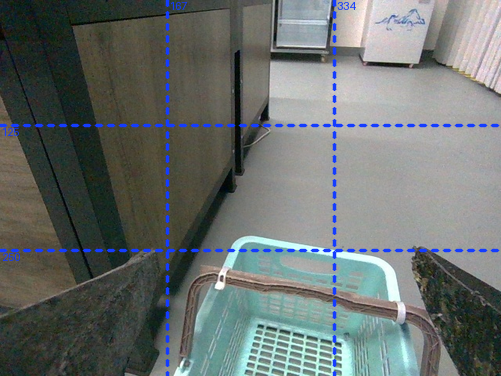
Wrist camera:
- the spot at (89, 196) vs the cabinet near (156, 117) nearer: spot at (89, 196)
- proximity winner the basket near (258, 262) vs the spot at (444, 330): spot at (444, 330)
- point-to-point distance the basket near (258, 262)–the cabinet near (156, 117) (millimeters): 322
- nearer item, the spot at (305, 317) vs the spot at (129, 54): spot at (129, 54)
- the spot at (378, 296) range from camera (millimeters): 532
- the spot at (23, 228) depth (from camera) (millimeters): 409
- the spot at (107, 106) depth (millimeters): 362
